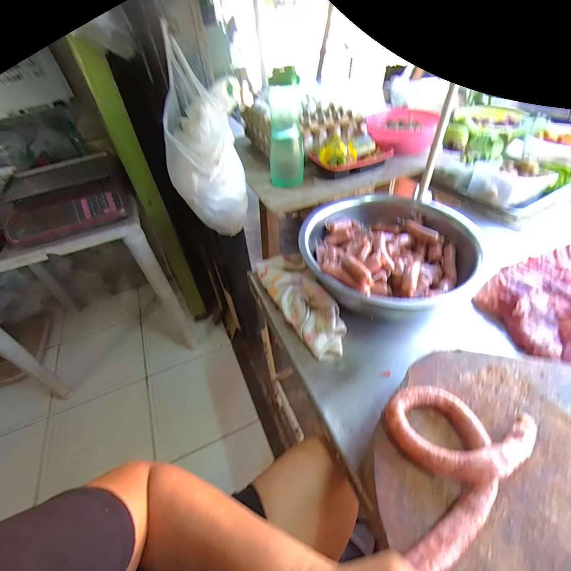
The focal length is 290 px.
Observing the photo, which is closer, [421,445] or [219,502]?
[219,502]

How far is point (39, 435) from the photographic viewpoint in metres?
1.152

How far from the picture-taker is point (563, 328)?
54.1cm

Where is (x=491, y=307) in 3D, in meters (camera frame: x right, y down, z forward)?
(0.437, 0.047, 0.610)

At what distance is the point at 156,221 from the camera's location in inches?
43.03

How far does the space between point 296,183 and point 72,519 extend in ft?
2.408

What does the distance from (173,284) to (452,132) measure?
1.312m

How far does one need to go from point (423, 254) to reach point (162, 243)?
973mm

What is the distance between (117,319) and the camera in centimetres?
145.7

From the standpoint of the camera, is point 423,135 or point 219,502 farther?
point 423,135

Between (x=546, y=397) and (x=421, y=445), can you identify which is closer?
(x=421, y=445)

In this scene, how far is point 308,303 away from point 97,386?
1135 millimetres

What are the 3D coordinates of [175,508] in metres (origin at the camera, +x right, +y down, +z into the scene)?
(-0.111, 0.225, 0.291)

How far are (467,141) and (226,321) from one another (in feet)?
4.030

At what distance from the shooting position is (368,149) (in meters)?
0.773

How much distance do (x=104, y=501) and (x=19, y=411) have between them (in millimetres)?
1363

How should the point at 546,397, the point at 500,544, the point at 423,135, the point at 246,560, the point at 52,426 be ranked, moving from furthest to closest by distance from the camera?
1. the point at 52,426
2. the point at 423,135
3. the point at 546,397
4. the point at 500,544
5. the point at 246,560

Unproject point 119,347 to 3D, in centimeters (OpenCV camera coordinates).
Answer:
(-79.5, 29.6, 138.4)

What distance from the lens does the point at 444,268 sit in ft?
2.099

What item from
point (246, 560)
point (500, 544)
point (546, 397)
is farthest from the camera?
point (546, 397)

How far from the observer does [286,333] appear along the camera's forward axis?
1.998 ft

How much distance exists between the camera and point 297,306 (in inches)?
24.03

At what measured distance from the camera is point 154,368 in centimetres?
128.1
